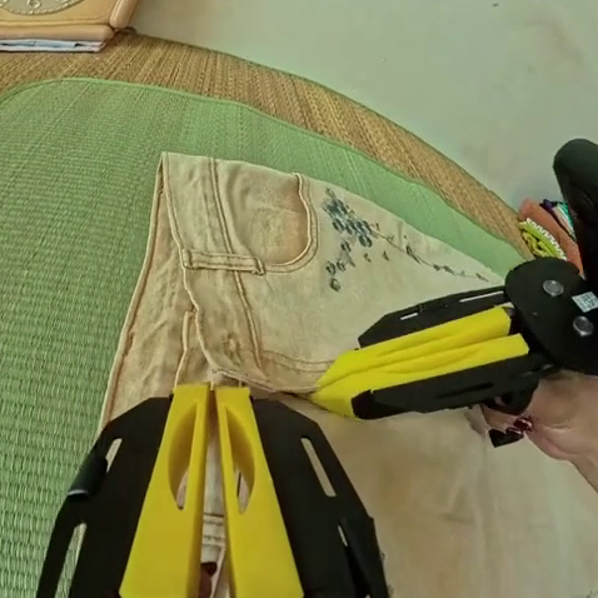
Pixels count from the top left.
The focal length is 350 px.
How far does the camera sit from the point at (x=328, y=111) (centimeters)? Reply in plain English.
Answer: The point at (x=328, y=111) sits 63.1 centimeters from the camera.
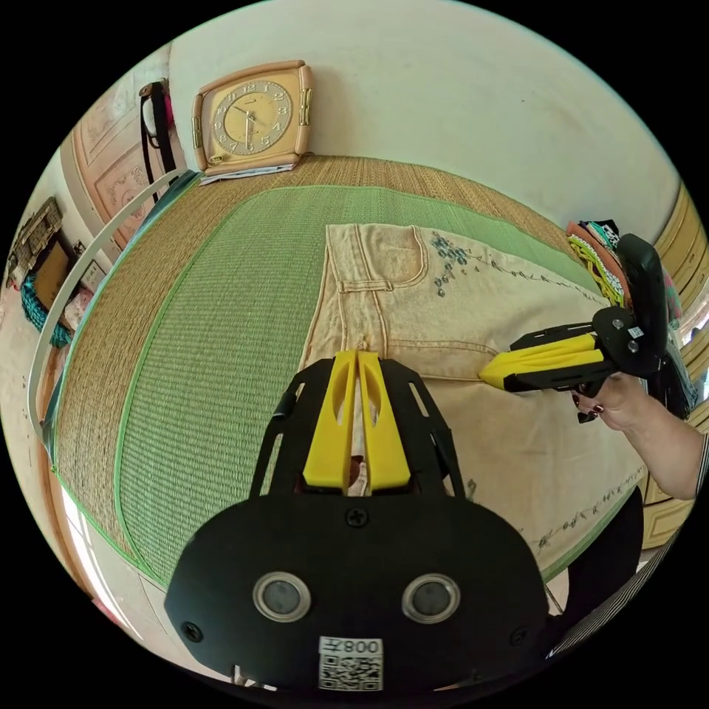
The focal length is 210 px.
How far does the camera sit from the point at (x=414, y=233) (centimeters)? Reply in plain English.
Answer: The point at (x=414, y=233) sits 26.4 centimeters from the camera.
